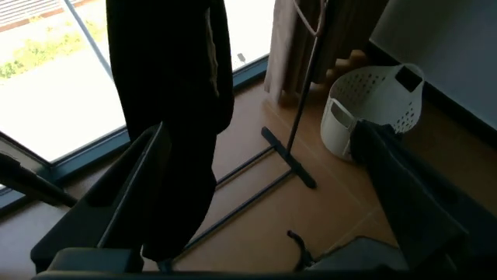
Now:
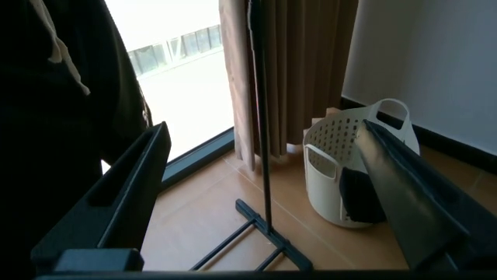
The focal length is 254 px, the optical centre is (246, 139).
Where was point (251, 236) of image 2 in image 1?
[271, 156]
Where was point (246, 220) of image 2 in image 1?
[269, 144]
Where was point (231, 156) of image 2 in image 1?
[258, 86]
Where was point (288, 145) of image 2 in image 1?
[311, 84]
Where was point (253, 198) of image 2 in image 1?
[275, 127]
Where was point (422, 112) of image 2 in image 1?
[439, 71]
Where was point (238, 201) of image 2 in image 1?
[264, 128]
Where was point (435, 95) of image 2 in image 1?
[456, 59]
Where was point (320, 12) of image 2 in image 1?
out of view
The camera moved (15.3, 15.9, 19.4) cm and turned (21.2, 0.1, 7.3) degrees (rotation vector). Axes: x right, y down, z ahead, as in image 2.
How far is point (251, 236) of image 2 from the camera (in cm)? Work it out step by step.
In image 1: (271, 156)
Lens distortion: small
With the camera's turn undone = (271, 156) rotated by (-21.2, -0.1, -7.3) degrees = (282, 253)
Parallax in x = 282 - 251 = 31 px
Pixels from centre = 282 - 246 = 36 px
Depth = (focal length × move right - pixels from centre × move ahead) / parallax = (254 × 15.3 - 36 × 19.4) / 31 = (3886.2 - 698.4) / 31 = 3187.8 / 31 = 102.8 cm
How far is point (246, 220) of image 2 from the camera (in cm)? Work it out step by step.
In image 1: (269, 144)
Lens distortion: small
With the camera's turn undone = (269, 144) rotated by (-21.2, -0.1, -7.3) degrees = (277, 240)
Parallax in x = 277 - 246 = 31 px
Pixels from centre = 277 - 246 = 31 px
Depth = (focal length × move right - pixels from centre × move ahead) / parallax = (254 × 15.3 - 31 × 19.4) / 31 = (3886.2 - 601.4) / 31 = 3284.8 / 31 = 106.0 cm
